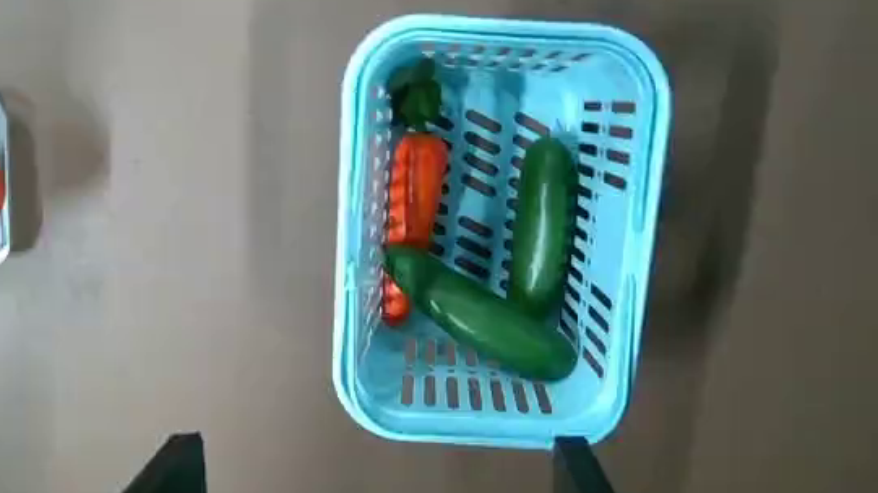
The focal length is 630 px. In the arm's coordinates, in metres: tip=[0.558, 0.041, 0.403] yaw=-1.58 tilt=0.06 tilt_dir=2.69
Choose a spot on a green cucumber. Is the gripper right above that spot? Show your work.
Green cucumber: at (482, 320)
Going straight down, the gripper lands at: (419, 217)
Offset right in the picture ≈ 0.049 m
Offset up in the picture ≈ -0.073 m
Picture right, in the arm's axes = (cos(yaw), sin(yaw)) = (cos(-1.58), sin(-1.58)) = (-0.009, -1.000)
Picture up, in the arm's axes = (-sin(yaw), cos(yaw)) = (1.000, -0.009)
Move = offset right × picture right + offset up × picture up = 0.049 × (-0.009, -1.000) + (-0.073) × (1.000, -0.009) = (-0.073, -0.048) m
Goal = tip + move = (0.558, 0.041) + (-0.073, -0.048) = (0.485, -0.007) m
Distance to move = √((-0.073)² + (-0.048)²) = 0.087 m
Lined up (within 0.02 m)? 0.087 ≥ 0.02, so no
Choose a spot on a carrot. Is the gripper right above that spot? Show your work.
Carrot: at (421, 156)
Going straight down, the gripper lands at: (419, 217)
Offset right in the picture ≈ 0.002 m
Offset up in the picture ≈ 0.049 m
Picture right, in the arm's axes = (cos(yaw), sin(yaw)) = (cos(-1.58), sin(-1.58)) = (-0.009, -1.000)
Picture up, in the arm's axes = (-sin(yaw), cos(yaw)) = (1.000, -0.009)
Move = offset right × picture right + offset up × picture up = 0.002 × (-0.009, -1.000) + 0.049 × (1.000, -0.009) = (0.049, -0.002) m
Goal = tip + move = (0.558, 0.041) + (0.049, -0.002) = (0.607, 0.039) m
Distance to move = √(0.049² + (-0.002)²) = 0.049 m
Lined up (within 0.02 m)? 0.049 ≥ 0.02, so no
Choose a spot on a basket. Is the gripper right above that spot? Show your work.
Basket: at (583, 83)
Going straight down, the gripper lands at: (419, 217)
Offset right in the picture ≈ 0.130 m
Offset up in the picture ≈ 0.106 m
Picture right, in the arm's axes = (cos(yaw), sin(yaw)) = (cos(-1.58), sin(-1.58)) = (-0.009, -1.000)
Picture up, in the arm's axes = (-sin(yaw), cos(yaw)) = (1.000, -0.009)
Move = offset right × picture right + offset up × picture up = 0.130 × (-0.009, -1.000) + 0.106 × (1.000, -0.009) = (0.105, -0.131) m
Goal = tip + move = (0.558, 0.041) + (0.105, -0.131) = (0.663, -0.090) m
Distance to move = √(0.105² + (-0.131)²) = 0.168 m
Lined up (within 0.02 m)? 0.168 ≥ 0.02, so no
